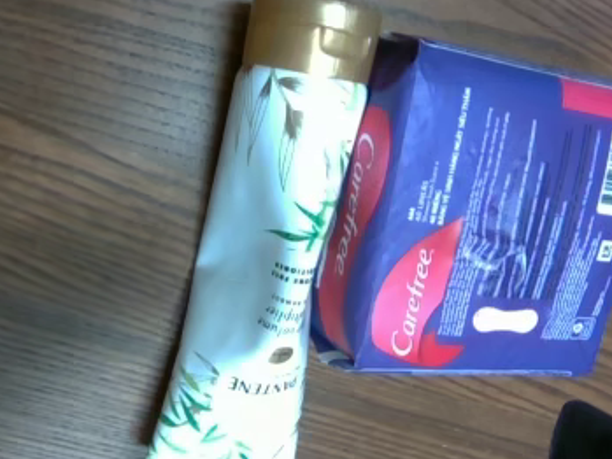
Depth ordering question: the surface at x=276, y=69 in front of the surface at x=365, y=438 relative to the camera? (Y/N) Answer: Y.
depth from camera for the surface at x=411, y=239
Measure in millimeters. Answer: 207 millimeters.
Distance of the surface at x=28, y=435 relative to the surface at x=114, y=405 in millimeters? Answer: 38 millimeters.
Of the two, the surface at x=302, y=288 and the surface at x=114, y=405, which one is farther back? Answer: The surface at x=114, y=405.
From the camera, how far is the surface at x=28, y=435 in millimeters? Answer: 232 millimeters.
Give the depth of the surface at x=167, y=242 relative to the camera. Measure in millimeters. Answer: 235 millimeters.
